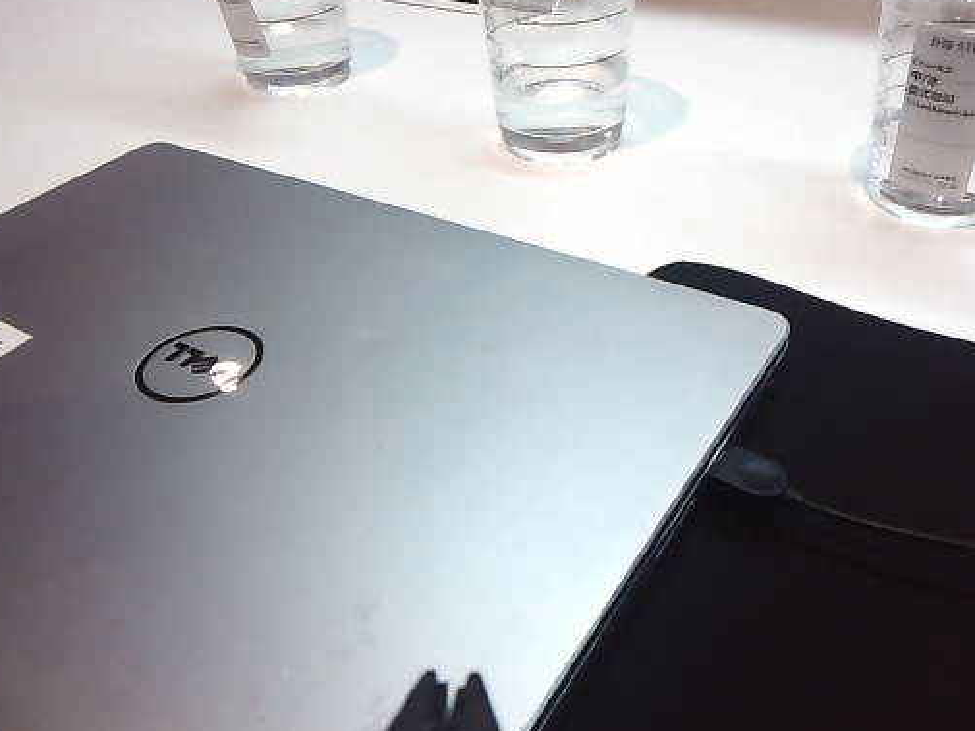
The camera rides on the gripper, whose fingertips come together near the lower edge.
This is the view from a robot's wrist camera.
1. What distance is the coffee cup from the camera at in inches? A rough figure will do. Digits only.
16
